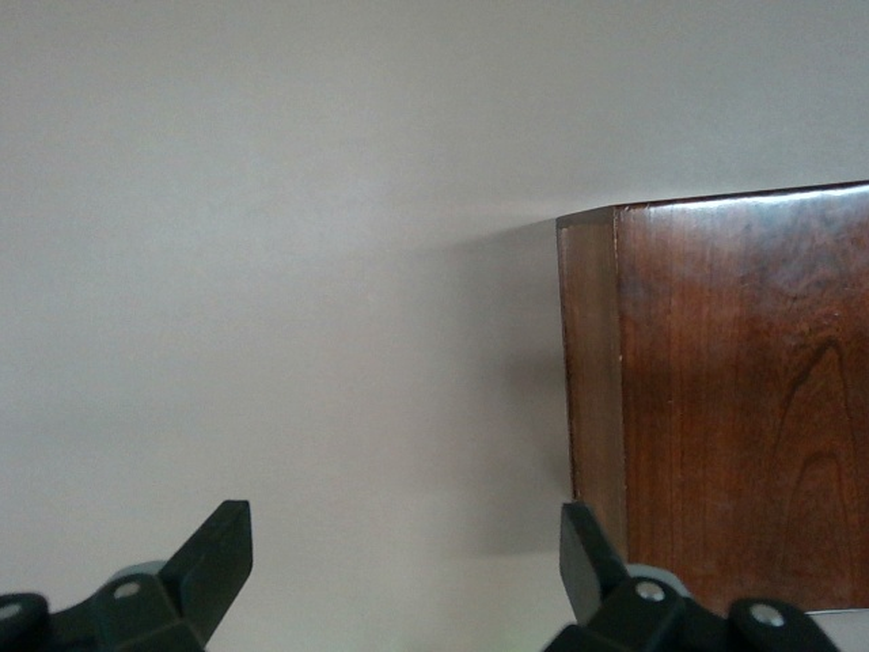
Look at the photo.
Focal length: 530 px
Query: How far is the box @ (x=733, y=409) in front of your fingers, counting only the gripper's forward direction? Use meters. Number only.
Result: 0.239
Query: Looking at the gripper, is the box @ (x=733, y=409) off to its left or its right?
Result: right
